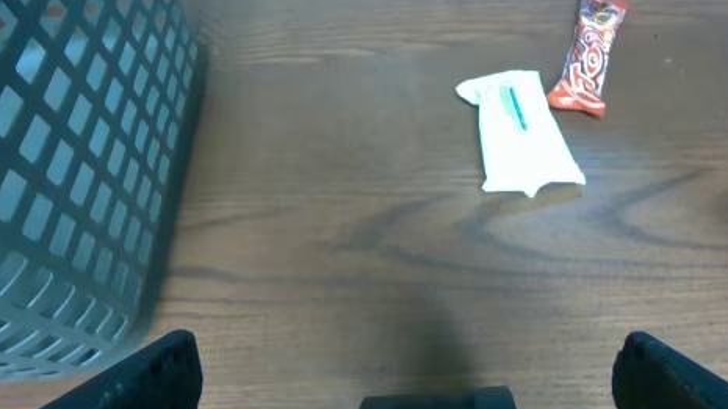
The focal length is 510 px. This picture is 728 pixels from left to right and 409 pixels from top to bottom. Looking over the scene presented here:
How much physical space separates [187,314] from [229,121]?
0.636 ft

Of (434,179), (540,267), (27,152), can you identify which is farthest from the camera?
(434,179)

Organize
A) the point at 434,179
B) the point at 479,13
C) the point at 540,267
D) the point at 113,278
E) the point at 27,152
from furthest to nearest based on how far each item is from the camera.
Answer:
the point at 479,13, the point at 434,179, the point at 540,267, the point at 113,278, the point at 27,152

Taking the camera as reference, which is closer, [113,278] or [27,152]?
[27,152]

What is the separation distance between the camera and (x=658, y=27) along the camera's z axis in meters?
0.49

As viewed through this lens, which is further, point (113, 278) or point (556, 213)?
point (556, 213)

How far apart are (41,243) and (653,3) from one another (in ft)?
1.92

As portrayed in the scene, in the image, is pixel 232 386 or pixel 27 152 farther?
pixel 232 386

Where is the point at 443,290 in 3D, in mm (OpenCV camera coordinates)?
(63, 67, 399)

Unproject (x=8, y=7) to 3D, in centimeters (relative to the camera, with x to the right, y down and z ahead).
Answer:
(-17.9, -10.0, 26.4)

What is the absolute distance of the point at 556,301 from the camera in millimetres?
381

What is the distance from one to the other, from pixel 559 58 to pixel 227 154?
0.34m

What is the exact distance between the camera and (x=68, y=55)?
1.024ft

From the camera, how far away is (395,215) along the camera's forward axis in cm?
43.7

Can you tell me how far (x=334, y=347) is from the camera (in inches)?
15.43

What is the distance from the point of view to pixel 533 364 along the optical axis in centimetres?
36.2

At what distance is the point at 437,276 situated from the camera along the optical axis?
1.330ft

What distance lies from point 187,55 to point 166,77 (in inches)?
2.27

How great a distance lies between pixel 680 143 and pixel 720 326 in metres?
0.16

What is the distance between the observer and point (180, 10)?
0.47m

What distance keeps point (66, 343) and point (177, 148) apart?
19.6 centimetres

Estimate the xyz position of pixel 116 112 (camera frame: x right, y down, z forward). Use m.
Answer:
(-0.171, -0.065, 0.363)

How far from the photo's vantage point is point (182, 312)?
16.72 inches
